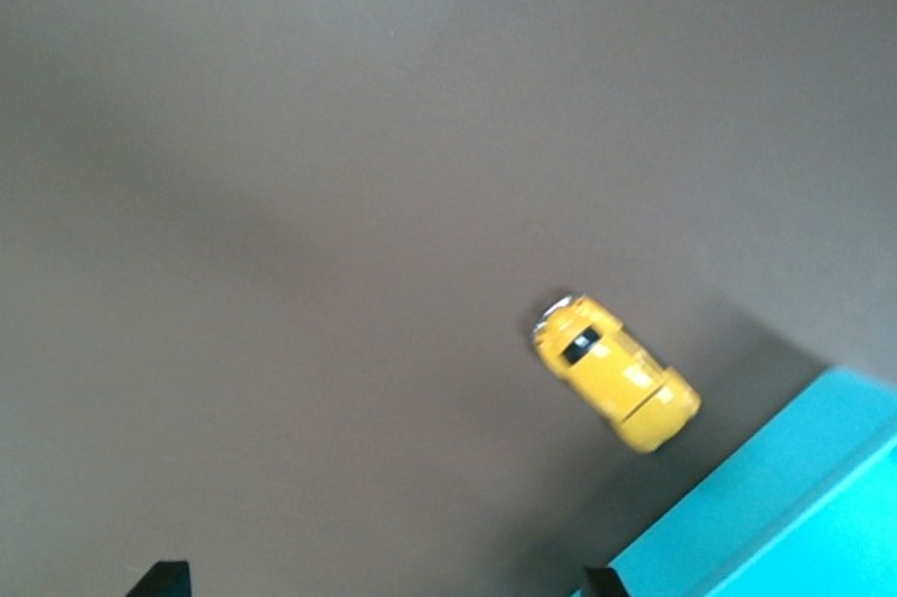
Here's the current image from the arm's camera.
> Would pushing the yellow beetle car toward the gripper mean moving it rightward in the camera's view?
no
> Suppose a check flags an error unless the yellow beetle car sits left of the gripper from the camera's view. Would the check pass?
no
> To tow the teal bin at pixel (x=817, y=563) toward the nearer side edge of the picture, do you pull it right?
yes
